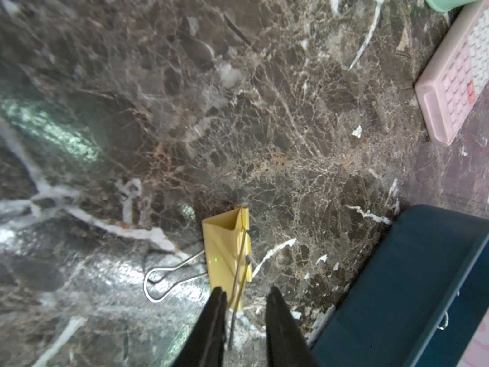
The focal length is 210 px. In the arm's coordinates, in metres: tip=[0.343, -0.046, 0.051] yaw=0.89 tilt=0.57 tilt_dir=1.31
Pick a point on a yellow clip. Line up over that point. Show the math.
Yellow clip: at (225, 227)
Spot straight below the gripper: (232, 278)
Offset right in the picture ≈ 0.000 m
Offset up in the picture ≈ 0.024 m
Picture right, in the arm's axes = (cos(yaw), sin(yaw)) = (cos(0.89), sin(0.89)) = (0.629, 0.777)
Picture up, in the arm's axes = (-sin(yaw), cos(yaw)) = (-0.777, 0.629)
Move = offset right × picture right + offset up × picture up = 0.000 × (0.629, 0.777) + 0.024 × (-0.777, 0.629) = (-0.019, 0.015) m
Goal = tip + move = (0.343, -0.046) + (-0.019, 0.015) = (0.324, -0.031) m
Length of the move = √((-0.019)² + 0.015²) = 0.024 m
Lined up before the move (within 0.02 m)? 0.024 ≥ 0.02, so no
